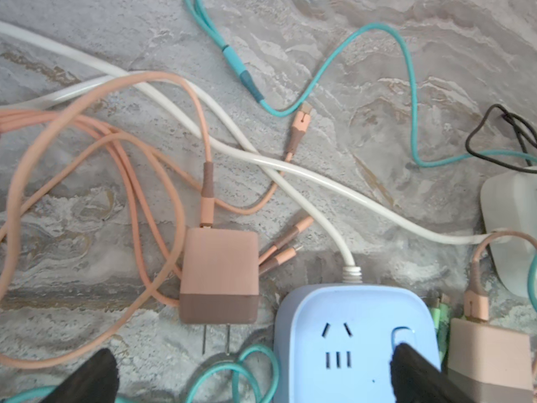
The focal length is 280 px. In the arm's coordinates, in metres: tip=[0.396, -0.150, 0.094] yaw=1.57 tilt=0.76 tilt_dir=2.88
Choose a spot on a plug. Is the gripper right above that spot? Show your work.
Plug: at (220, 294)
Going straight down, the gripper lands at: (219, 326)
Offset right in the picture ≈ -0.004 m
Offset up in the picture ≈ 0.019 m
Picture right, in the arm's axes = (cos(yaw), sin(yaw)) = (cos(1.57), sin(1.57)) = (0.001, 1.000)
Picture up, in the arm's axes = (-sin(yaw), cos(yaw)) = (-1.000, 0.001)
Move = offset right × picture right + offset up × picture up = -0.004 × (0.001, 1.000) + 0.019 × (-1.000, 0.001) = (-0.019, -0.004) m
Goal = tip + move = (0.396, -0.150) + (-0.019, -0.004) = (0.377, -0.154) m
Length of the move = √((-0.019)² + (-0.004)²) = 0.019 m
Lined up (within 0.02 m)? 0.019 < 0.02, so yes
